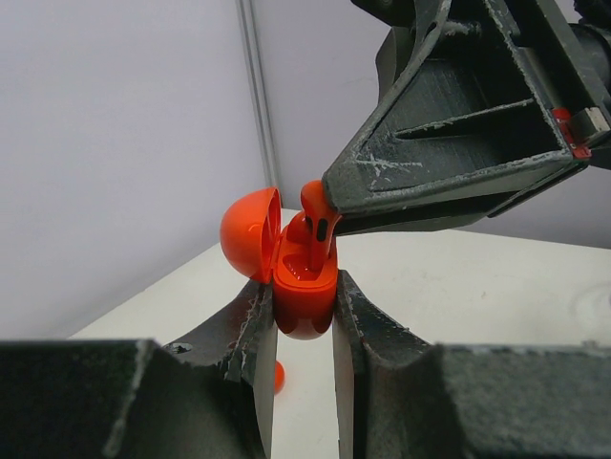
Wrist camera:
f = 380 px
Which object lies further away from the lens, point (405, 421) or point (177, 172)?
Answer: point (177, 172)
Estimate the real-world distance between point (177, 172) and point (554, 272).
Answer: 677 millimeters
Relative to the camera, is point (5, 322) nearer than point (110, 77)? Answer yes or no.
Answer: yes
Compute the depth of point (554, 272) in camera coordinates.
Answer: 573 millimeters
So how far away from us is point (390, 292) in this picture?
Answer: 578 millimeters
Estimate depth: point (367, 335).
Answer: 83 millimeters
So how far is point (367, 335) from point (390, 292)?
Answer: 514 millimeters
